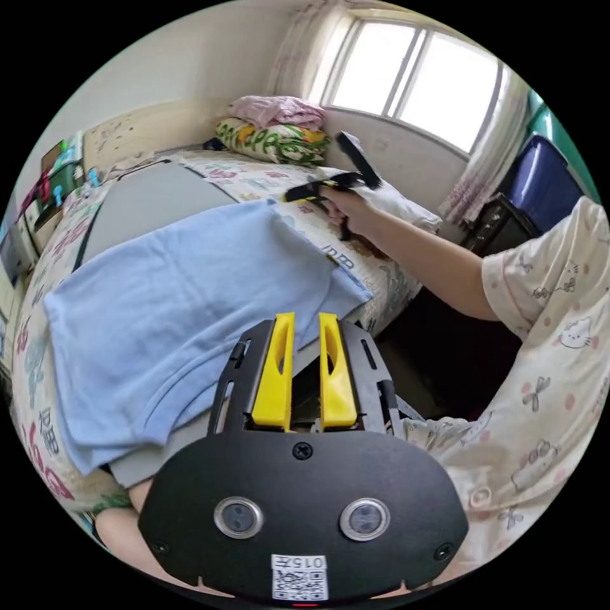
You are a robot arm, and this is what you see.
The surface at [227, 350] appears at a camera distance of 27.1 centimeters.
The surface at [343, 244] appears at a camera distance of 59.1 centimeters.
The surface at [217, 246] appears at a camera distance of 40.4 centimeters.
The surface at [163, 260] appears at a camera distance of 34.1 centimeters.
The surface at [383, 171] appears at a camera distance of 127.5 centimeters.
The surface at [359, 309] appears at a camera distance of 40.5 centimeters.
